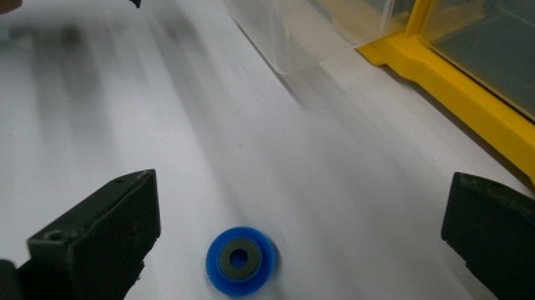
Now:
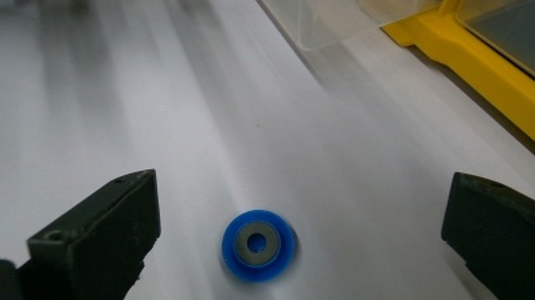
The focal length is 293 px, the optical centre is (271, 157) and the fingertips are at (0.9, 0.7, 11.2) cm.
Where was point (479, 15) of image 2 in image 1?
[441, 36]
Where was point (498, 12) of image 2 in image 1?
[459, 32]
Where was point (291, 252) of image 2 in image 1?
[271, 265]
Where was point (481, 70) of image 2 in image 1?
[446, 86]
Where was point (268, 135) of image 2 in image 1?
[250, 154]
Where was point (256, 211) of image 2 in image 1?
[238, 228]
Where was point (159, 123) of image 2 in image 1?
[146, 146]
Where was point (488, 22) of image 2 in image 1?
[450, 41]
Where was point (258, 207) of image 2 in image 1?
[240, 224]
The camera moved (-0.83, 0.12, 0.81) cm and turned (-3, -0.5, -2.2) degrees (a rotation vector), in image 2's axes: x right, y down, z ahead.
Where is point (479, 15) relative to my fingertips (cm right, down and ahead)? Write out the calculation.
Match in image 1: (441, 36)
Lens distortion: small
Corrected for the turn = (441, 36) rotated by (3, 0.5, 2.2) degrees = (453, 24)
Parallax in x = 453 - 479 = -26 px
Pixels from centre = 453 - 271 = 182 px
Depth = (focal length * move right - pixels from centre * move ahead) / parallax = (293 * (-0.83) - 182 * 0.81) / (-26) = (-243.19 - 147.42) / (-26) = -390.61 / (-26) = 15.0 cm
Right of the camera ≈ 10.8 cm
Down from the camera ≈ -7.3 cm
Offset = (right, down, depth) - fingertips = (10.8, -7.3, 15.0) - (0.9, 0.7, 11.2) = (9.9, -8.0, 3.8) cm
Between the fingers? no
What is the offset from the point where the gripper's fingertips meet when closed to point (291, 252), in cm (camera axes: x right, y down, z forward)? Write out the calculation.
Match in image 1: (271, 265)
Lens distortion: small
Corrected for the turn = (271, 265) rotated by (3, 0.5, 2.2) degrees = (270, 248)
Parallax in x = 270 - 291 = -21 px
Pixels from centre = 270 - 271 = -1 px
Depth = (focal length * move right - pixels from centre * move ahead) / parallax = (293 * (-0.83) - (-1) * 0.81) / (-21) = (-243.19 - (-0.81)) / (-21) = -242.38 / (-21) = 11.5 cm
Right of the camera = (x - centre x) * depth / focal length = (291 - 271) * 11.5 / 293 = 0.8 cm
Down from the camera = (y - centre y) * depth / focal length = (252 - 157) * 11.5 / 293 = 3.7 cm
Offset = (right, down, depth) - fingertips = (0.8, 3.7, 11.5) - (0.9, 0.7, 11.2) = (-0.1, 3.0, 0.3) cm
Between the fingers? no
